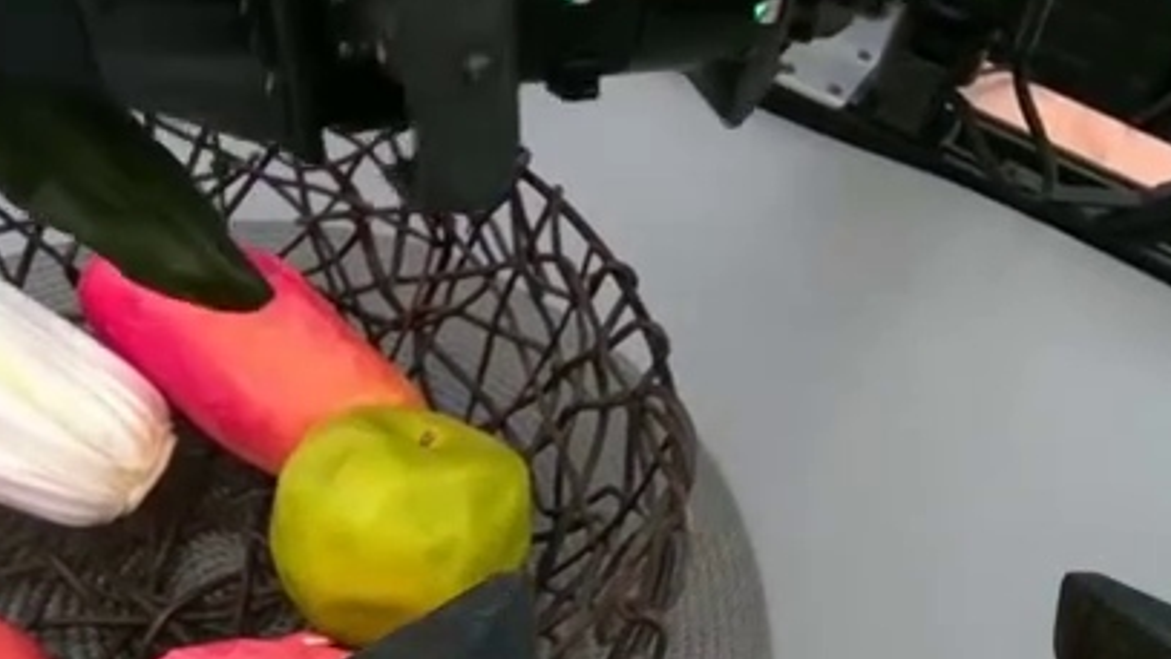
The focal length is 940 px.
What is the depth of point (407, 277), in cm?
35.2
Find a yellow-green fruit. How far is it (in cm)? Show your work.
Location: (398, 525)
Opposite edges: (277, 568), (510, 449)
Size in the image = √((510 − 277)² + (568 − 449)²) = 262 px
Physical size ≈ 7.4 cm
Distance = focal length × physical size ÷ size in the image = 940 × 7.4 ÷ 262 = 26.5 cm
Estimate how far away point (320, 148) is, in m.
0.20
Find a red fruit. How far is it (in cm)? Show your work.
Location: (271, 366)
Opposite edges: (182, 413), (305, 279)
Size in the image = √((305 − 182)² + (413 − 279)²) = 182 px
Physical size ≈ 5.9 cm
Distance = focal length × physical size ÷ size in the image = 940 × 5.9 ÷ 182 = 30.5 cm
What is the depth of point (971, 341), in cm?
47.4
